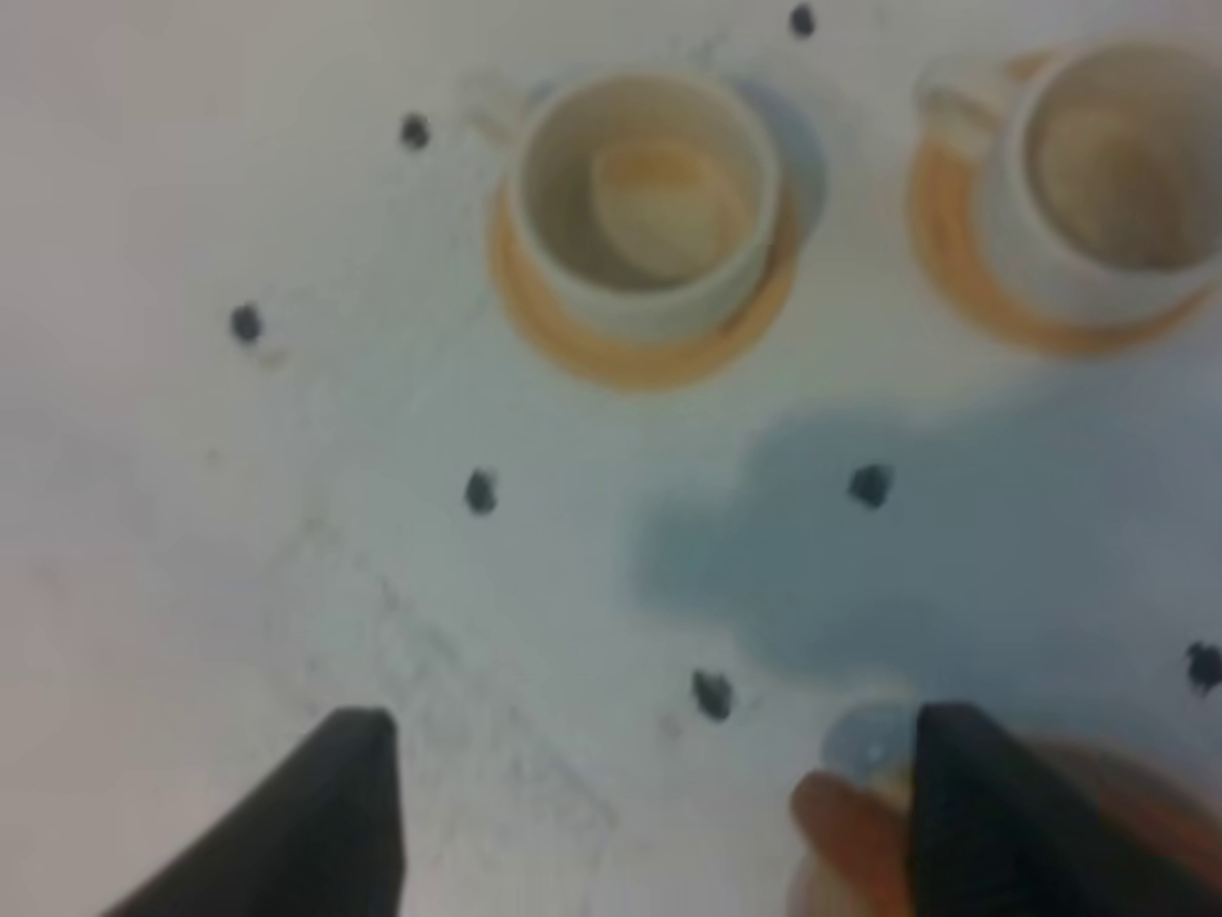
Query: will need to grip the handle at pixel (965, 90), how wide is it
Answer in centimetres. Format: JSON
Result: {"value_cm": 2.1}
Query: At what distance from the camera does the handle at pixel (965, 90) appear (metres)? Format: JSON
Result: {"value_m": 0.250}
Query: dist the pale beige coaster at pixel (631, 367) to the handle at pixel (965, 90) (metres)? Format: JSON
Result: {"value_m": 0.094}
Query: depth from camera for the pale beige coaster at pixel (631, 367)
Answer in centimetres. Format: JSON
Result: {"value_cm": 27.4}
